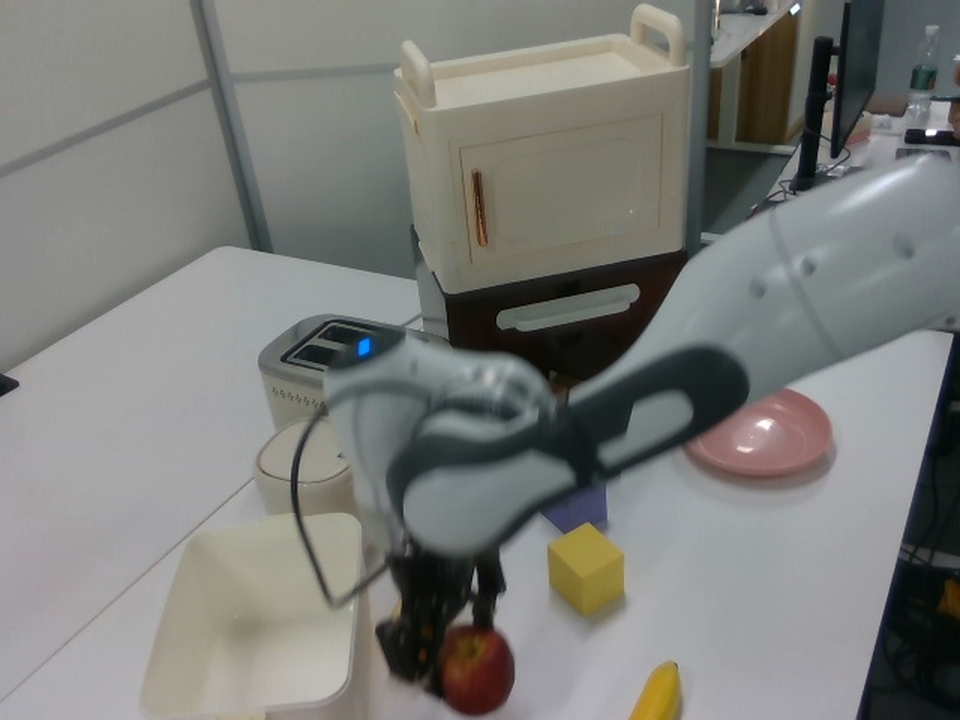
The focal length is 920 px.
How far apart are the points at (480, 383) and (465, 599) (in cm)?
25.1
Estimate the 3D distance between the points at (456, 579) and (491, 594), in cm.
10.1
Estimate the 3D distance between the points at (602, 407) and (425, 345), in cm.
18.0
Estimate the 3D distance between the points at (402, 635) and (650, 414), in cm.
34.1
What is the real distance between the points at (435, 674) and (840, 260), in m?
0.510
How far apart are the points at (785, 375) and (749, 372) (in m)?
0.029
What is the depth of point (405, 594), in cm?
78.6
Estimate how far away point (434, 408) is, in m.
0.660
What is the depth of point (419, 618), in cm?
79.2
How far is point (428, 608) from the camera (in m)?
0.798
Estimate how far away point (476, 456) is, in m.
0.593
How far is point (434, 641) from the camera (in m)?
0.803
